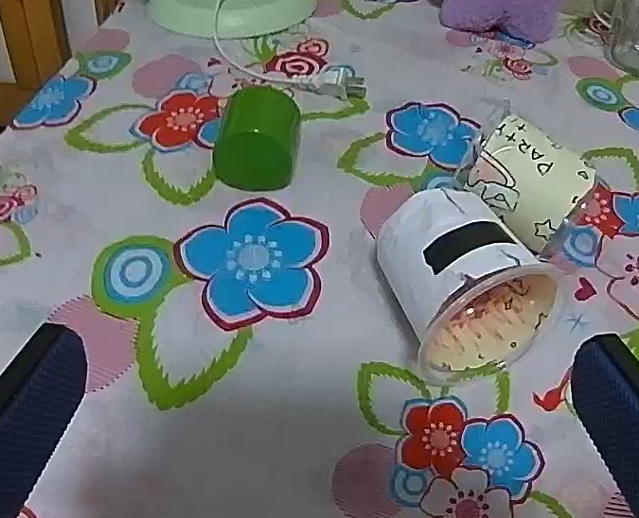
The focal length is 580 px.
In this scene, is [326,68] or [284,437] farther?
[326,68]

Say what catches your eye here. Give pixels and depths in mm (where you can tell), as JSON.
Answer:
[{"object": "green cup", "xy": [259, 137], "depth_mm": 336}, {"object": "floral tablecloth", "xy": [226, 449], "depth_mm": 252}, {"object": "black band", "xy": [466, 245]}]

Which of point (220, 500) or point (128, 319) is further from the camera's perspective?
point (128, 319)

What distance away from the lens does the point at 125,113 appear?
42.0 cm

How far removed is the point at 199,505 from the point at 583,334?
21.6 centimetres

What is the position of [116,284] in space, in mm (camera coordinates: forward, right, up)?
(311, -112, -16)

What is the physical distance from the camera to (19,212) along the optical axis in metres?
0.337

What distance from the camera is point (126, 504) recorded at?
0.753 ft

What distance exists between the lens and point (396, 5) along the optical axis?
0.577 metres

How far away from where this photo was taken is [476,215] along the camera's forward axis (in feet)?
0.883

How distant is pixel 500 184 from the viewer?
30.9 cm

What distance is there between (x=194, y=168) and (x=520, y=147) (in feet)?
0.687

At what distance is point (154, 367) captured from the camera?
0.913 feet

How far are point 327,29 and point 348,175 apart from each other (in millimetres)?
221

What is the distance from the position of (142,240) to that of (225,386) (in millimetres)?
110

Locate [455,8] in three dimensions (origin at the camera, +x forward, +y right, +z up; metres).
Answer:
(0.529, 0.137, 0.245)

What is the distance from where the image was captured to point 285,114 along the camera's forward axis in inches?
13.89
